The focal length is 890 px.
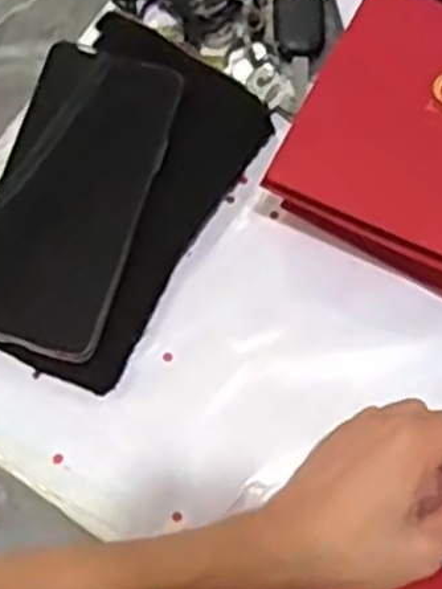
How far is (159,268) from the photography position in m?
0.494

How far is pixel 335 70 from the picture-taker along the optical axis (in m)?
0.470

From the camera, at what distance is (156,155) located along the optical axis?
493 mm

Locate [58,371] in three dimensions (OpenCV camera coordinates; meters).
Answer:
(-0.084, 0.040, 0.465)

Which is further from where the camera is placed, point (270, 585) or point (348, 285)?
point (348, 285)

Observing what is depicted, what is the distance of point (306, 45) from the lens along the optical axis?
527 mm

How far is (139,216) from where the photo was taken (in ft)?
1.593

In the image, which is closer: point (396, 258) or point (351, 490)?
point (351, 490)

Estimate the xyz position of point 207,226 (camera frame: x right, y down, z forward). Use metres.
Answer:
(-0.007, -0.037, 0.505)

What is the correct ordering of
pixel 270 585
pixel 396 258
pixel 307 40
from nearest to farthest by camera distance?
pixel 270 585 → pixel 396 258 → pixel 307 40

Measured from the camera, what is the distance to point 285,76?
0.518 metres

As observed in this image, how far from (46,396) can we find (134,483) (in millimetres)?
67

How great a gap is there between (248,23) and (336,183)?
0.421 ft

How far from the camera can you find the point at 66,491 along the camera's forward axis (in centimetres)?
46.5

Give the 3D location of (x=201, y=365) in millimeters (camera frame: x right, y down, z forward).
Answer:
(-10, 39, 485)

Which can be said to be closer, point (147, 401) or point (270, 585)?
point (270, 585)

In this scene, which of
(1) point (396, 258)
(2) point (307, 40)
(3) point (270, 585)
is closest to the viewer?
(3) point (270, 585)

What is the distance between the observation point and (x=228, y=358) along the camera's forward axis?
0.486m

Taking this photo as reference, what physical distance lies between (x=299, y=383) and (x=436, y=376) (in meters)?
0.074

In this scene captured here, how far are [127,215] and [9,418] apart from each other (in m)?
0.126

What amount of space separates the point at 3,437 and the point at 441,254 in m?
0.248

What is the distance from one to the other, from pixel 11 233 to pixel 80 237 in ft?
0.123

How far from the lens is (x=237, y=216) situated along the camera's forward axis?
1.657 feet
